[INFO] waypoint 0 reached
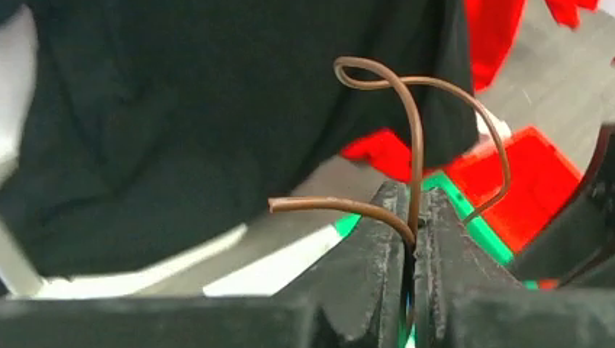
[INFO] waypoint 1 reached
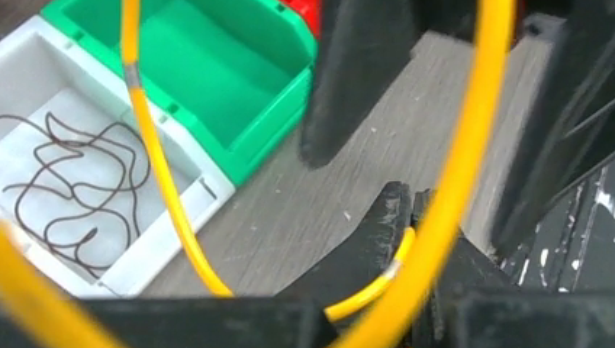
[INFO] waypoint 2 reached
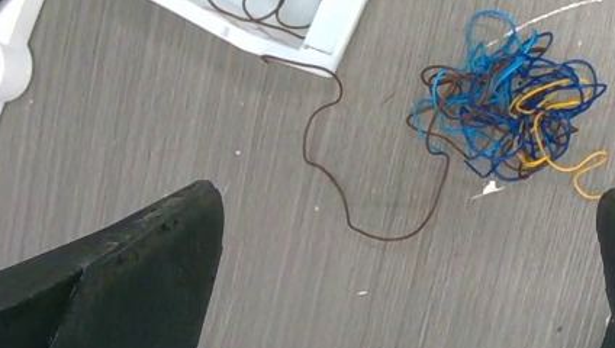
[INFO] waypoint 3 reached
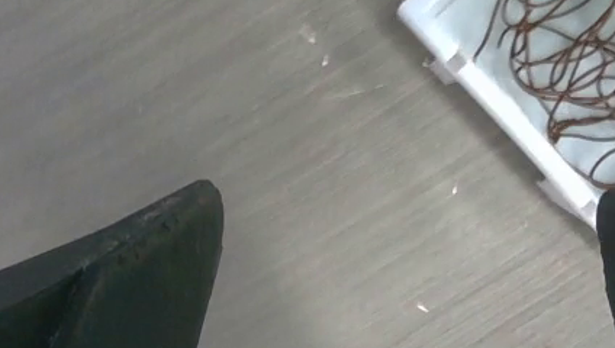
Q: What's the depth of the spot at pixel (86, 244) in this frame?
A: 4.4 inches.
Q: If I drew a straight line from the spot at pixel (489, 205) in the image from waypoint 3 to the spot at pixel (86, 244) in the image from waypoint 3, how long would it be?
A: 10.7 inches.
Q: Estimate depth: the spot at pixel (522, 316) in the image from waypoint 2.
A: 16.6 inches.
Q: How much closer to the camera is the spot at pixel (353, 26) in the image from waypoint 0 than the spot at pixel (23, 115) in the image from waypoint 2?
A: 4.2 inches.
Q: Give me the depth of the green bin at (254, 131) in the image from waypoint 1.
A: 18.8 inches.
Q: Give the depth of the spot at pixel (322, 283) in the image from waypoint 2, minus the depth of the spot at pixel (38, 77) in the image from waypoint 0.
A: -7.4 inches.
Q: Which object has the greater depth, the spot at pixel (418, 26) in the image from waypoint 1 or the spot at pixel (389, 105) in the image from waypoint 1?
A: The spot at pixel (389, 105) in the image from waypoint 1.
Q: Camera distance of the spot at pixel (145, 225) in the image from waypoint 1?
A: 19.5 inches.
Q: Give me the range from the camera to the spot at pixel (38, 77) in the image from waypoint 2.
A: 21.3 inches.
